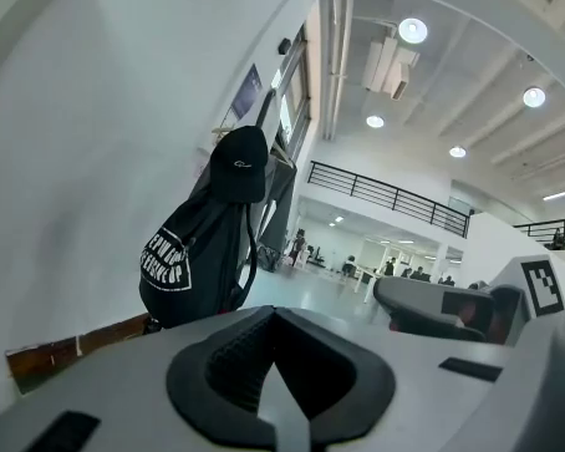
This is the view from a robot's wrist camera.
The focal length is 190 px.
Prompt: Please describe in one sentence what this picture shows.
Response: The picture shows a bright, high-ceilinged indoor space with white walls and an upper level, viewed past a dark gripper over a grey surface, with black items hanging by the wall on the left.

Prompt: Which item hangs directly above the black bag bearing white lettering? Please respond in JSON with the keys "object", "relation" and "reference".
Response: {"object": "black cap", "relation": "above", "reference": "black bag with white lettering"}

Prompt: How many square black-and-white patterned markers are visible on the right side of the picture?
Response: One marker

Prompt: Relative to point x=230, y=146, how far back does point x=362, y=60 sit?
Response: About 295.1 cm

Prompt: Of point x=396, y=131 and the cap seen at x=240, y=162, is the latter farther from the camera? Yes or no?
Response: No

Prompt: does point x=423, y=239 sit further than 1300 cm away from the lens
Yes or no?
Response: No

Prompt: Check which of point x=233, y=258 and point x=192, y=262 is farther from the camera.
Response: Point x=233, y=258

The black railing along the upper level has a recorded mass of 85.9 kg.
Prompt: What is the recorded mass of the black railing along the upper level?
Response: 85.9 kg

